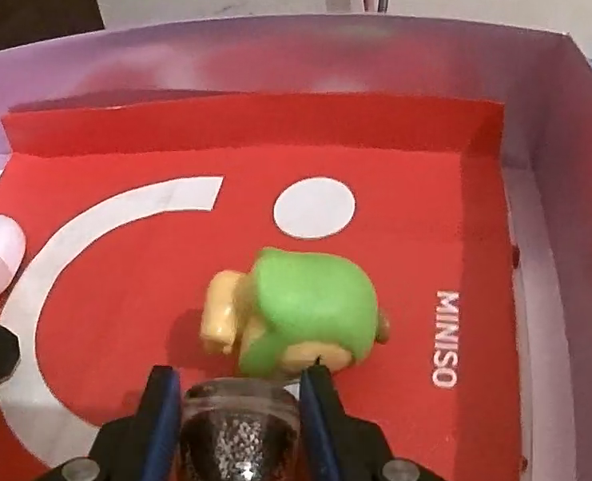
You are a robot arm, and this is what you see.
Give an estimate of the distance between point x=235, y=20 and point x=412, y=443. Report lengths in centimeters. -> 16.4 cm
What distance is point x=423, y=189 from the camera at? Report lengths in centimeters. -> 19.0 cm
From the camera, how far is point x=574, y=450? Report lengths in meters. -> 0.116 m
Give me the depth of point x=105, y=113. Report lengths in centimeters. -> 21.8 cm
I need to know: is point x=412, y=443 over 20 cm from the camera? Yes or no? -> no
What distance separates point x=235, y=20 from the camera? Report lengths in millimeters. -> 181 mm
